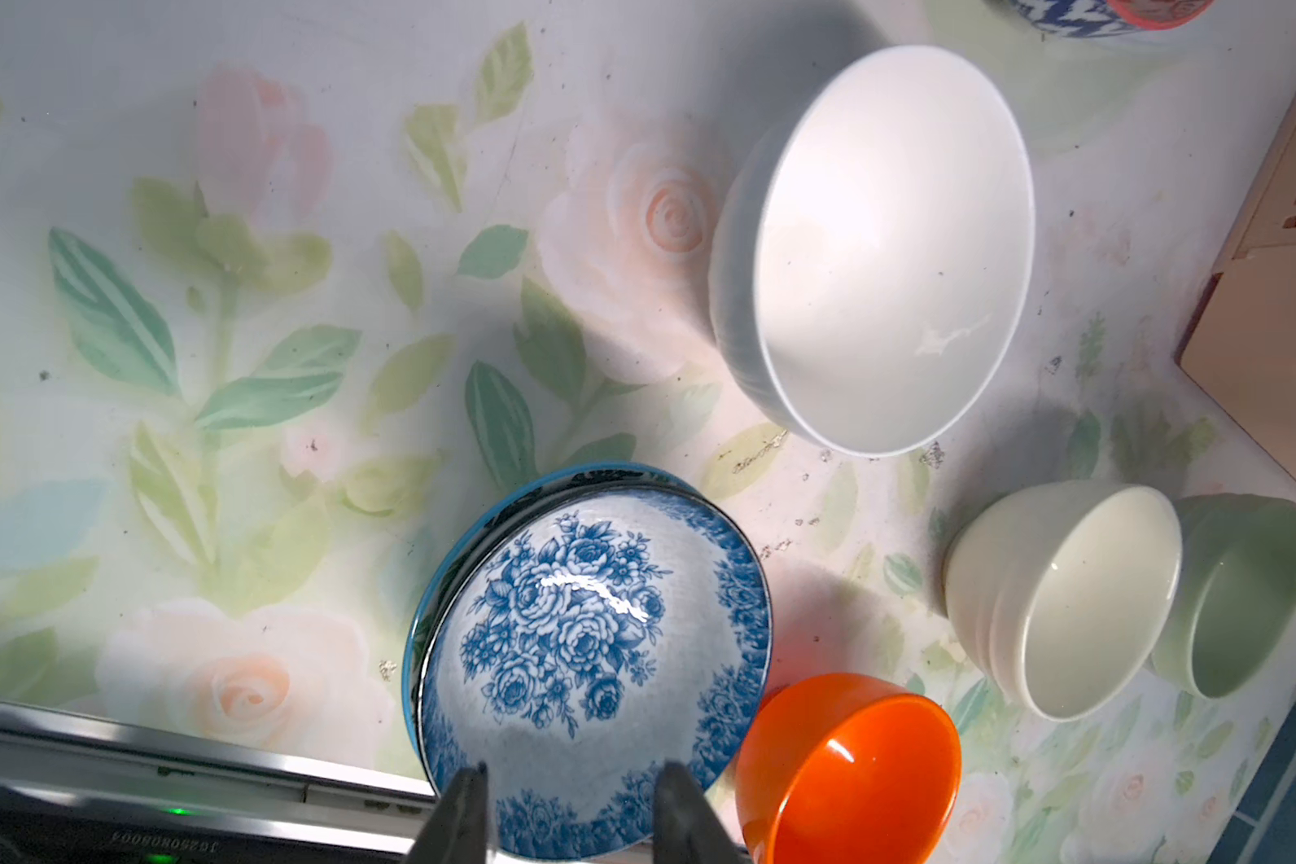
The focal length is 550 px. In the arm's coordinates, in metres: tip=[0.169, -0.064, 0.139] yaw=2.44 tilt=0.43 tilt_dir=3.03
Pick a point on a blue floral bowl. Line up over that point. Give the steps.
Blue floral bowl: pixel (601, 646)
Where the gripper would land: (453, 522)
Offset right in the picture ≈ 0.049 m
Offset up in the picture ≈ -0.045 m
Picture right, in the arm's axes = (cos(yaw), sin(yaw)) = (cos(2.44), sin(2.44)) = (-0.764, 0.645)
Picture up, in the arm's axes = (-sin(yaw), cos(yaw)) = (-0.645, -0.764)
Move = offset right * picture right + offset up * picture up = 0.049 * (-0.764, 0.645) + (-0.045) * (-0.645, -0.764) = (-0.008, 0.066) m
Target = tip + move = (0.169, -0.064) + (-0.008, 0.066) = (0.161, 0.002) m
Length of the move = sqrt((-0.008)^2 + 0.066^2) = 0.066 m
Lined up to begin with (within 0.02 m)? 0.066 >= 0.02, so no
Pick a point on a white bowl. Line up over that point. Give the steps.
White bowl: pixel (873, 239)
Where the gripper would land: (453, 522)
Offset right in the picture ≈ 0.174 m
Offset up in the picture ≈ 0.100 m
Picture right, in the arm's axes = (cos(yaw), sin(yaw)) = (cos(2.44), sin(2.44)) = (-0.764, 0.645)
Picture up, in the arm's axes = (-sin(yaw), cos(yaw)) = (-0.645, -0.764)
Move = offset right * picture right + offset up * picture up = 0.174 * (-0.764, 0.645) + 0.100 * (-0.645, -0.764) = (-0.197, 0.036) m
Target = tip + move = (0.169, -0.064) + (-0.197, 0.036) = (-0.028, -0.028) m
Length of the move = sqrt((-0.197)^2 + 0.036^2) = 0.200 m
Lined up to begin with (within 0.02 m)? 0.200 >= 0.02, so no
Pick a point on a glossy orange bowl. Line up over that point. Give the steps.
Glossy orange bowl: pixel (851, 752)
Where the gripper would land: (453, 522)
Offset right in the picture ≈ 0.192 m
Offset up in the picture ≈ -0.134 m
Picture right, in the arm's axes = (cos(yaw), sin(yaw)) = (cos(2.44), sin(2.44)) = (-0.764, 0.645)
Picture up, in the arm's axes = (-sin(yaw), cos(yaw)) = (-0.645, -0.764)
Move = offset right * picture right + offset up * picture up = 0.192 * (-0.764, 0.645) + (-0.134) * (-0.645, -0.764) = (-0.060, 0.226) m
Target = tip + move = (0.169, -0.064) + (-0.060, 0.226) = (0.109, 0.162) m
Length of the move = sqrt((-0.060)^2 + 0.226^2) = 0.234 m
Lined up to begin with (within 0.02 m)? 0.234 >= 0.02, so no
